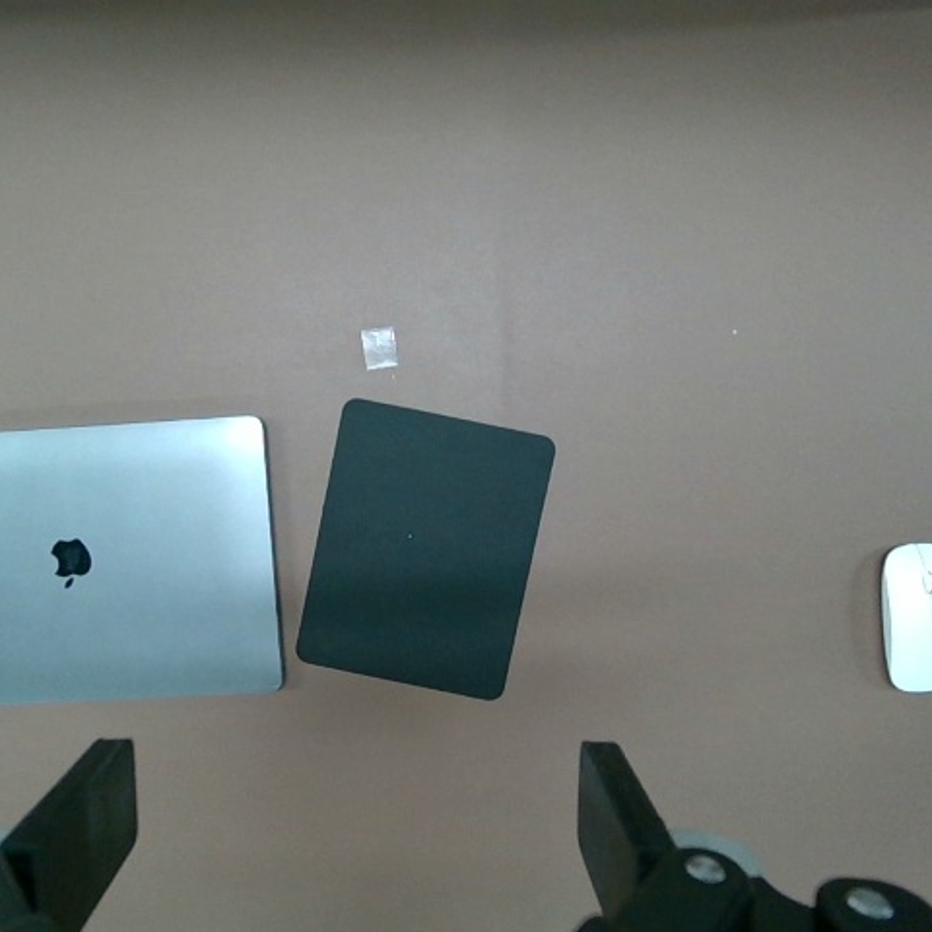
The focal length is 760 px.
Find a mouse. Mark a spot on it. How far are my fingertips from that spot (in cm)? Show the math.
Where the fingertips would meet: at (358, 759), depth ~ 16.4 cm
Mouse: at (929, 616), depth ~ 54.5 cm
Ahead = object depth - fingertip depth = 54.5 - 16.4 = 38.1 cm
Right of the fingertips ~ 39.3 cm
Down from the fingertips ~ 4.2 cm
Total distance = sqrt(ahead**2 + right**2 + down**2) = sqrt(38.1**2 + 39.3**2 + 4.2**2) = 54.9 cm
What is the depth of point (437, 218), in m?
0.56
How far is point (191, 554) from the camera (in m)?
0.56
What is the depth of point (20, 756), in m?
0.59
